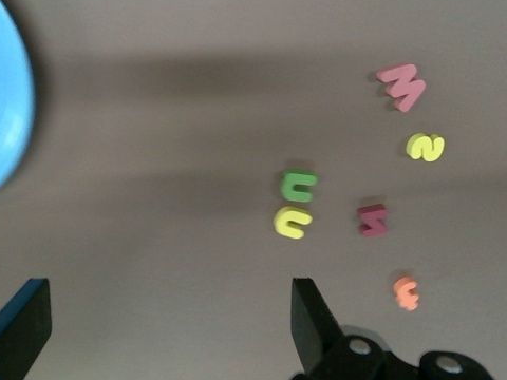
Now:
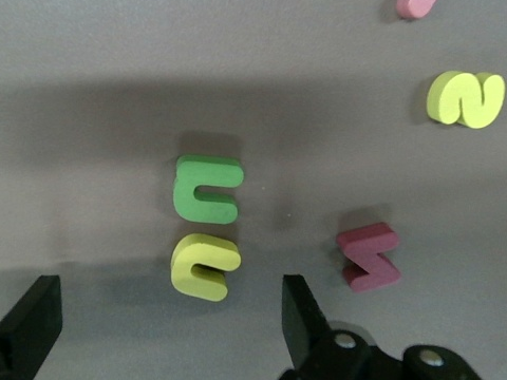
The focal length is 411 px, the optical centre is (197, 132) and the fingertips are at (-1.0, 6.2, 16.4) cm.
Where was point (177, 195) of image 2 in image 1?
[284, 188]
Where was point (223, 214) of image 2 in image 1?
[304, 197]
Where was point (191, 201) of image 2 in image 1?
[291, 191]
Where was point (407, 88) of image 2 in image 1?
[396, 140]
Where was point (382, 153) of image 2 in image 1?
[382, 170]
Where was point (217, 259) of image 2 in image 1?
[299, 218]
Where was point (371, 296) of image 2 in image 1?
[373, 240]
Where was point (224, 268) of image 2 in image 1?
[302, 223]
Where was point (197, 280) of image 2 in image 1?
[288, 228]
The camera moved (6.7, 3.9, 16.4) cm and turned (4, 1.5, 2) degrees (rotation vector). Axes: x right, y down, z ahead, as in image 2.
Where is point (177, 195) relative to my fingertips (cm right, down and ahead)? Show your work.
In image 1: (284, 188)
Lens distortion: small
Corrected for the turn = (284, 188) rotated by (-4, -1.5, -2) degrees = (276, 214)
Disparity in x = 276 - 177 = 99 px
Pixels from centre = 276 - 197 = 79 px
Depth = (focal length × move right - pixels from centre × move ahead) / disparity = (411 × 6.7 - 79 × 16.4) / 99 = (2753.7 - 1295.6) / 99 = 1458.1 / 99 = 14.7 cm
Right of the camera = (x - centre x) × depth / focal length = (177 - 197) × 14.7 / 411 = -0.7 cm
Down from the camera = (y - centre y) × depth / focal length = (195 - 132) × 14.7 / 411 = 2.3 cm
Offset = (right, down, depth) - fingertips = (-0.7, 2.3, 14.7) - (-1.0, 6.2, 16.4) = (0.3, -3.9, -1.7) cm
Is that point where the fingertips would close? no
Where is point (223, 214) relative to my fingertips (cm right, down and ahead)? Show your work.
In image 1: (304, 197)
Lens distortion: small
Corrected for the turn = (304, 197) rotated by (-4, -1.5, -2) degrees = (297, 223)
Disparity in x = 297 - 223 = 74 px
Pixels from centre = 297 - 197 = 100 px
Depth = (focal length × move right - pixels from centre × move ahead) / disparity = (411 × 6.7 - 100 × 16.4) / 74 = (2753.7 - 1640) / 74 = 1113.7 / 74 = 15.1 cm
Right of the camera = (x - centre x) × depth / focal length = (223 - 197) × 15.1 / 411 = 1.0 cm
Down from the camera = (y - centre y) × depth / focal length = (214 - 132) × 15.1 / 411 = 3.0 cm
Offset = (right, down, depth) - fingertips = (1.0, 3.0, 15.1) - (-1.0, 6.2, 16.4) = (2.0, -3.2, -1.3) cm
Is that point where the fingertips would close? no
